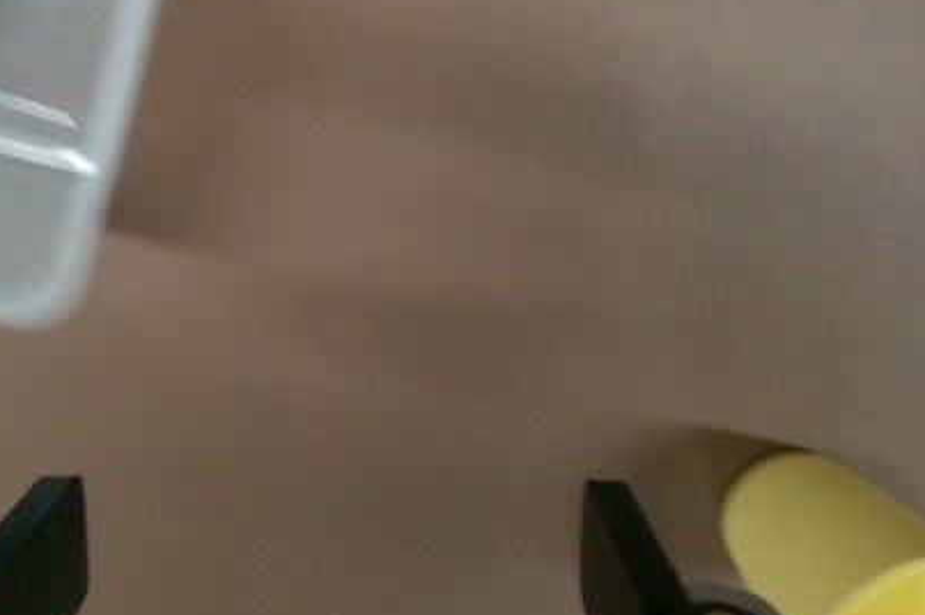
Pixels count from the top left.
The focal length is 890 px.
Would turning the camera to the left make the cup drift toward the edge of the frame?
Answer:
yes
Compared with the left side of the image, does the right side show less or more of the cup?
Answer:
more
